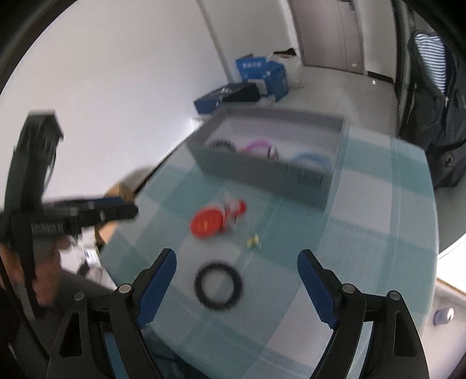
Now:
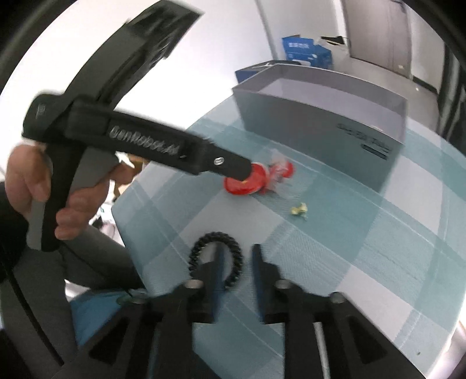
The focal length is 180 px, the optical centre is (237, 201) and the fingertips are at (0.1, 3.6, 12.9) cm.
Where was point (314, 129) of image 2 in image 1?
[258, 171]
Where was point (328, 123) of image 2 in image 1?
[268, 167]
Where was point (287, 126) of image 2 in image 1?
[236, 170]
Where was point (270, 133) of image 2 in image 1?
[224, 174]
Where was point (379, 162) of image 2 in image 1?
[315, 191]
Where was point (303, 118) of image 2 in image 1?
[247, 163]
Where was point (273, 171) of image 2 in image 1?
[228, 211]
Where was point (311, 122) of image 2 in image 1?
[254, 166]
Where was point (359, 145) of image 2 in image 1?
[296, 180]
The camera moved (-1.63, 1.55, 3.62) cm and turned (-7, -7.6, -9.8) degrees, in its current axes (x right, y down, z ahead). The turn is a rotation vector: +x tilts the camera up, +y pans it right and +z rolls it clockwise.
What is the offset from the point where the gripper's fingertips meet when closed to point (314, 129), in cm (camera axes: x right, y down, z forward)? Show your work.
Match in image 1: (258, 171)
Lens distortion: too large to triangulate
Depth ≈ 14.4 cm
Right of the camera ≈ 7.0 cm
Down from the camera ≈ -6.6 cm
Offset = (right, down, depth) - fingertips = (7.0, -6.6, 14.4) - (0.1, 3.6, 12.9) = (6.9, -10.2, 1.5) cm
Is that point where the fingertips would close? no
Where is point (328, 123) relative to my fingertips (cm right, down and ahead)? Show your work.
Match in image 1: (268, 167)
Lens distortion: too large to triangulate
Depth ≈ 12.5 cm
Right of the camera ≈ 7.6 cm
Down from the camera ≈ -6.5 cm
Offset = (right, down, depth) - fingertips = (7.6, -6.5, 12.5) - (0.1, 3.6, 12.9) = (7.5, -10.1, -0.4) cm
Is that point where the fingertips would close? no
